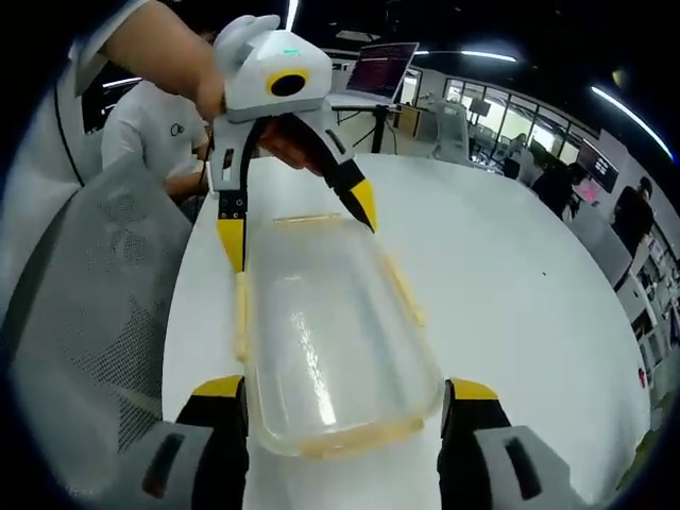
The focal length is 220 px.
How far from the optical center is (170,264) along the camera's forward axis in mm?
240

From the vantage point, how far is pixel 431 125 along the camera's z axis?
3.708 m

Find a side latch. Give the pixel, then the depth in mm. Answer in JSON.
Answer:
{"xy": [242, 319], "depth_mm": 127}

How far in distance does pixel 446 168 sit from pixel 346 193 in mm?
574

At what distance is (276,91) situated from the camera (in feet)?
0.386

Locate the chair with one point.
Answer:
(96, 319)

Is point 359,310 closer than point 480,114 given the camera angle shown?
Yes

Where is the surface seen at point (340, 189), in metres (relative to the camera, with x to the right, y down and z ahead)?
(-0.001, -0.069, 0.185)

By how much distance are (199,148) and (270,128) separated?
796mm

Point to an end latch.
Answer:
[340, 436]

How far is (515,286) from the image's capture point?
0.269m

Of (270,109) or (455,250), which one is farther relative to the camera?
(455,250)

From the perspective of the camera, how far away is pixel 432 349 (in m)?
0.199

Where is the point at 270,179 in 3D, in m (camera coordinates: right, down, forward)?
(-0.143, -0.184, 0.410)

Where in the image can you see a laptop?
[377, 69]

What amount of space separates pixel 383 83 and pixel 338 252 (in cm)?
65.9

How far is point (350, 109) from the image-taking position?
49.9cm

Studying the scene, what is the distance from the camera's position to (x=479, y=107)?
9.723 feet

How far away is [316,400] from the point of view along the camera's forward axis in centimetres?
13.1

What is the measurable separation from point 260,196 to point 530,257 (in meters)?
0.531

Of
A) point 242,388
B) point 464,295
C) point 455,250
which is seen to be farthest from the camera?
point 455,250

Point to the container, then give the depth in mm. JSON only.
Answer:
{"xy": [329, 340], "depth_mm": 163}
